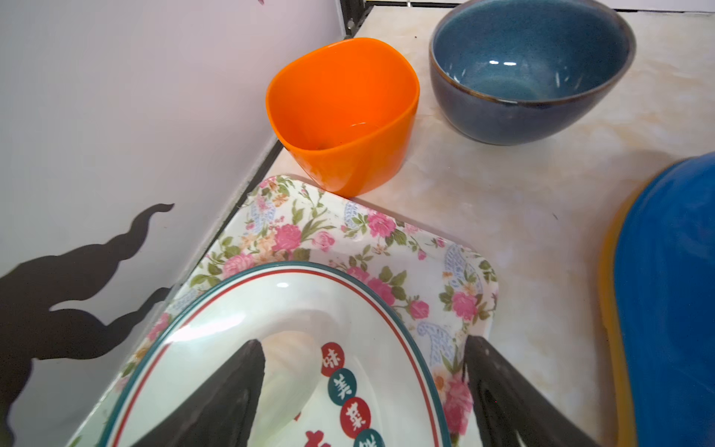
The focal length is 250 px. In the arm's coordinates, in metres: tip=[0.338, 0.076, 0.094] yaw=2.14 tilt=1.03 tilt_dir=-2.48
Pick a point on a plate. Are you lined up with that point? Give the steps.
Plate: pixel (373, 402)
Spot straight below the gripper: (377, 364)
Gap right in the picture ~ -0.004 m
Gap up in the picture ~ -0.019 m
Picture right, in the arm's axes = (cos(yaw), sin(yaw)) = (cos(2.14), sin(2.14)) = (-0.539, 0.842)
Picture up, in the arm's axes = (-sin(yaw), cos(yaw)) = (-0.842, -0.539)
Move = gap right * picture right + gap up * picture up = -0.004 * (-0.539, 0.842) + (-0.019) * (-0.842, -0.539) = (0.018, 0.007) m
New position = tip + move = (0.338, 0.076) + (0.018, 0.007) = (0.356, 0.083) m
Distance to move = sqrt(0.018**2 + 0.007**2) = 0.019 m
Lined up (within 0.02 m)? 0.019 < 0.02, so yes
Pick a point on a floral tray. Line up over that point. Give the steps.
Floral tray: pixel (433, 280)
Spot straight below the gripper: (377, 364)
Gap right in the picture ~ 0.042 m
Gap up in the picture ~ 0.051 m
Picture right, in the arm's axes = (cos(yaw), sin(yaw)) = (cos(2.14), sin(2.14)) = (-0.539, 0.842)
Picture up, in the arm's axes = (-sin(yaw), cos(yaw)) = (-0.842, -0.539)
Move = gap right * picture right + gap up * picture up = 0.042 * (-0.539, 0.842) + 0.051 * (-0.842, -0.539) = (-0.066, 0.008) m
New position = tip + move = (0.338, 0.076) + (-0.066, 0.008) = (0.272, 0.084) m
Distance to move = sqrt((-0.066)**2 + 0.008**2) = 0.066 m
Already lined up (within 0.02 m)? 0.066 >= 0.02, so no
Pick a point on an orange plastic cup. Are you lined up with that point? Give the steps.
Orange plastic cup: pixel (341, 98)
Spot straight below the gripper: (377, 364)
Gap right in the picture ~ -0.024 m
Gap up in the picture ~ 0.210 m
Picture right, in the arm's axes = (cos(yaw), sin(yaw)) = (cos(2.14), sin(2.14)) = (-0.539, 0.842)
Picture up, in the arm's axes = (-sin(yaw), cos(yaw)) = (-0.842, -0.539)
Move = gap right * picture right + gap up * picture up = -0.024 * (-0.539, 0.842) + 0.210 * (-0.842, -0.539) = (-0.164, -0.133) m
New position = tip + move = (0.338, 0.076) + (-0.164, -0.133) = (0.174, -0.057) m
Distance to move = sqrt((-0.164)**2 + (-0.133)**2) = 0.211 m
Lined up (within 0.02 m)? 0.211 >= 0.02, so no
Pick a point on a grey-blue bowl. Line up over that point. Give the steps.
Grey-blue bowl: pixel (527, 61)
Spot straight below the gripper: (377, 364)
Gap right in the picture ~ 0.155 m
Gap up in the picture ~ 0.235 m
Picture right, in the arm's axes = (cos(yaw), sin(yaw)) = (cos(2.14), sin(2.14)) = (-0.539, 0.842)
Picture up, in the arm's axes = (-sin(yaw), cos(yaw)) = (-0.842, -0.539)
Move = gap right * picture right + gap up * picture up = 0.155 * (-0.539, 0.842) + 0.235 * (-0.842, -0.539) = (-0.281, 0.004) m
New position = tip + move = (0.338, 0.076) + (-0.281, 0.004) = (0.057, 0.080) m
Distance to move = sqrt((-0.281)**2 + 0.004**2) = 0.281 m
Already lined up (within 0.02 m)? 0.281 >= 0.02, so no
